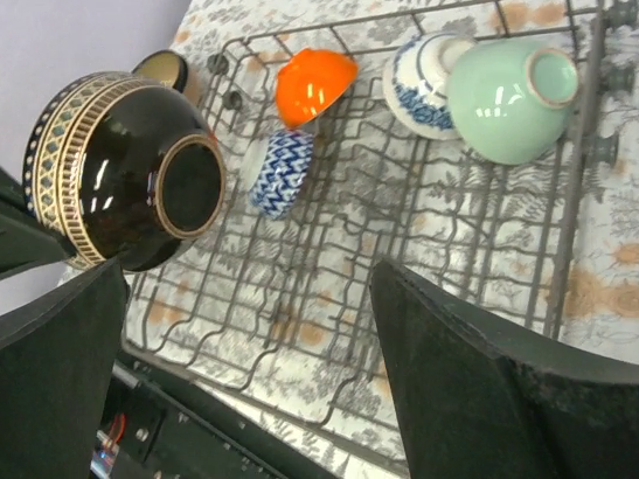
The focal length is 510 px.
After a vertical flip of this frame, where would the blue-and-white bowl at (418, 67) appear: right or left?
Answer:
Right
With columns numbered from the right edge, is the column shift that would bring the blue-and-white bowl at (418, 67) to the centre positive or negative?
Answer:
Positive
